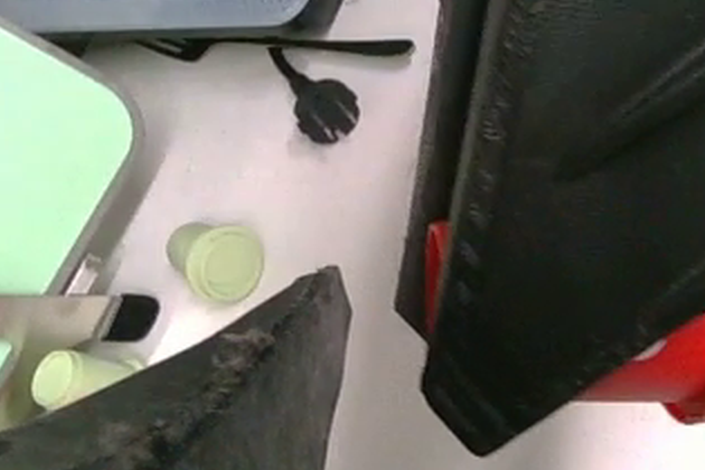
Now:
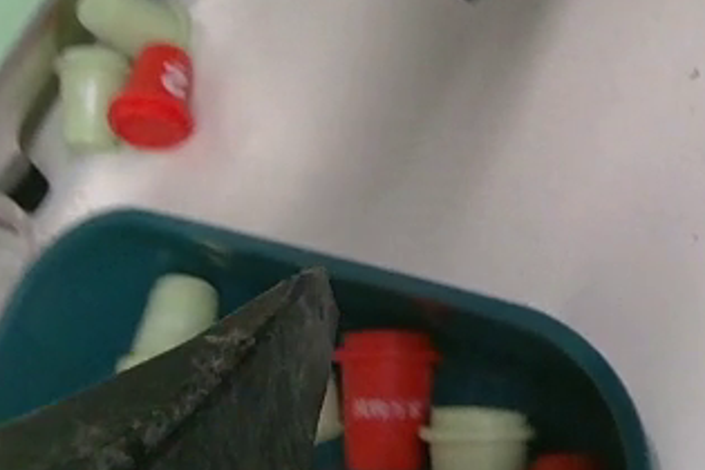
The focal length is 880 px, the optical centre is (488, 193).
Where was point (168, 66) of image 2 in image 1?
hidden
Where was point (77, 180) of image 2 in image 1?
out of view
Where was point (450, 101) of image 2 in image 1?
[432, 458]
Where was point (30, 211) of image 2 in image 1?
out of view
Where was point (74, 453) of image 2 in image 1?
on the gripper
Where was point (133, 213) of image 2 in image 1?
out of view
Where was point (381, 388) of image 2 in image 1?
out of view
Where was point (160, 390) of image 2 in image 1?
on the gripper
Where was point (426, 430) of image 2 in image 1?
out of view
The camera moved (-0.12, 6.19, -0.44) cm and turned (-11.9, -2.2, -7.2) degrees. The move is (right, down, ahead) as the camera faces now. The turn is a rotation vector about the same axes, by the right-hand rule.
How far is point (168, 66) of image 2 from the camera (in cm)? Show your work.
In image 1: hidden, so can't triangulate
Estimated depth ≈ 38.6 cm
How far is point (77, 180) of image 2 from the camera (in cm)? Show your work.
In image 1: out of view, so can't triangulate
Estimated depth ≈ 41.4 cm
